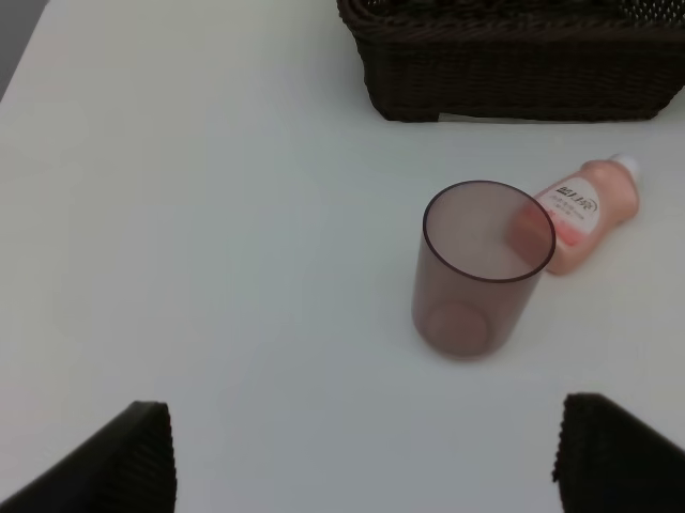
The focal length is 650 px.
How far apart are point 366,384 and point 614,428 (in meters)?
0.284

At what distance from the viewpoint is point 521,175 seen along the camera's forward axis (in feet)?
1.610

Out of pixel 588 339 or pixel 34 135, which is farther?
pixel 34 135

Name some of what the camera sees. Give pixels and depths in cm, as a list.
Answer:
- cup [482, 267]: 38.4 cm

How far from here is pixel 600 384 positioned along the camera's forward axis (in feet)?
1.260

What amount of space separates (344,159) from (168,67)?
7.37 inches

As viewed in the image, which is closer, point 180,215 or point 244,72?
point 180,215

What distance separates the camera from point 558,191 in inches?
17.07

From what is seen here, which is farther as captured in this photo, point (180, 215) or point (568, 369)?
point (180, 215)

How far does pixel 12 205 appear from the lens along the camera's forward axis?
0.461 meters

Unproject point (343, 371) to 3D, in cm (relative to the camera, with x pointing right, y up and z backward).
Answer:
(-0.3, -6.7, -38.7)

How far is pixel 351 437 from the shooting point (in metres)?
0.362

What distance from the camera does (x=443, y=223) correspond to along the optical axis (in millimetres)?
360

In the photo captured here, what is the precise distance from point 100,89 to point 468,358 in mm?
375

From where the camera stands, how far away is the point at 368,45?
0.459m

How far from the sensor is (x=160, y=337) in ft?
1.308

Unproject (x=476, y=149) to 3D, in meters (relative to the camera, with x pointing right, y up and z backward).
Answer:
(0.100, 0.087, -0.509)

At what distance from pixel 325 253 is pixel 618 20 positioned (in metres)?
0.254
